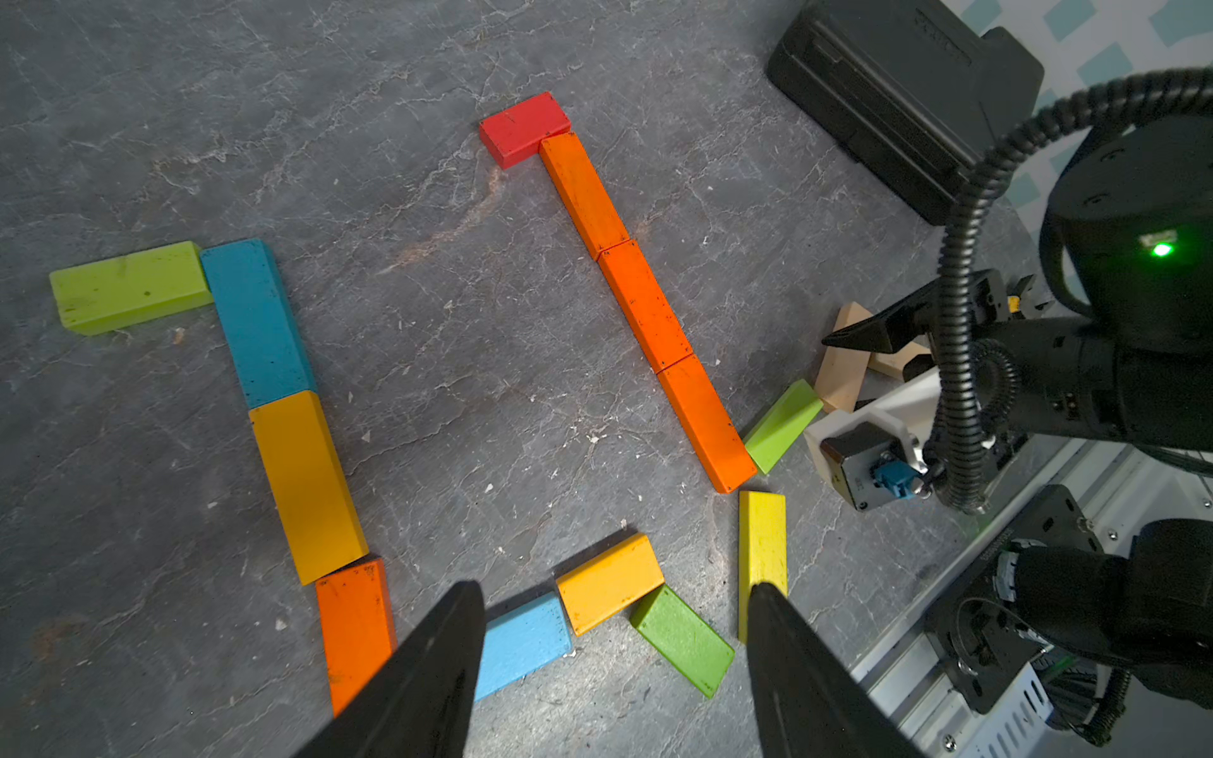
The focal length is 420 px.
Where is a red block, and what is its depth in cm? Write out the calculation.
Location: (524, 124)
Edge pixels: (488, 148), (562, 110)
Size in pixels = sqrt((562 - 488)^2 + (148 - 110)^2) = 83 px
True size: about 6.3 cm
Distance from the camera = focal length * true size / size in pixels = 420 * 6.3 / 83 = 31.9 cm
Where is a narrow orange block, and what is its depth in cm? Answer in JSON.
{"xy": [351, 593], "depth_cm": 21.6}
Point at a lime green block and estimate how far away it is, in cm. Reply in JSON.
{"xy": [115, 293], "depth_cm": 21.8}
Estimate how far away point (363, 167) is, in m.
0.282
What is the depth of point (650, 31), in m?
0.378
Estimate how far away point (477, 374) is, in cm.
27.0
